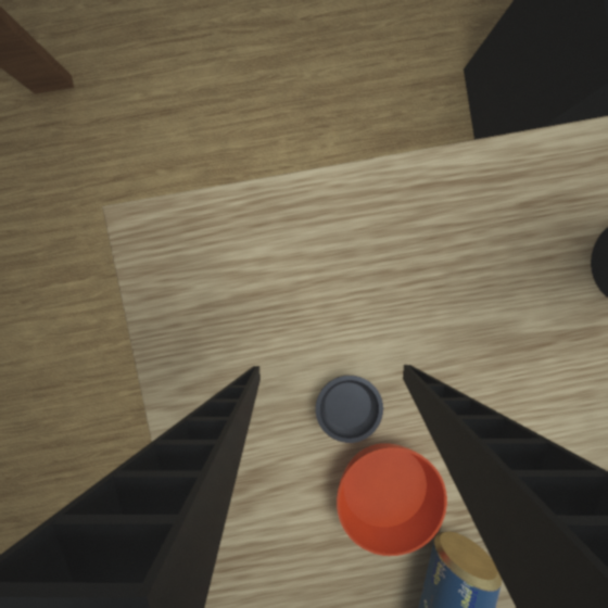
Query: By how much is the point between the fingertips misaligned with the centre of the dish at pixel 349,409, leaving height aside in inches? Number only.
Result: 3.0
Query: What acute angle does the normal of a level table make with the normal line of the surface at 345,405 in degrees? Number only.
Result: 0
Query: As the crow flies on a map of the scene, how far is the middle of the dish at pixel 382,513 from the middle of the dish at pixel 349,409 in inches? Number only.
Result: 3.5
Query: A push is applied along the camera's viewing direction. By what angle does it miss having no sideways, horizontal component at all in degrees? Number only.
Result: 2
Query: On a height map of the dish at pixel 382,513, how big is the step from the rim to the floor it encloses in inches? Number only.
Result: 0.8
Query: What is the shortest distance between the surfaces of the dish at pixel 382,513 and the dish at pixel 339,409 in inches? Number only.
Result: 0.4
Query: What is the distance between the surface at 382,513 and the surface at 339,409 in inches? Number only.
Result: 4.4
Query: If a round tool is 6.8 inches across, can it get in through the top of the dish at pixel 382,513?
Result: no
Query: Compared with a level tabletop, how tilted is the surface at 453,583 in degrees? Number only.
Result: 50
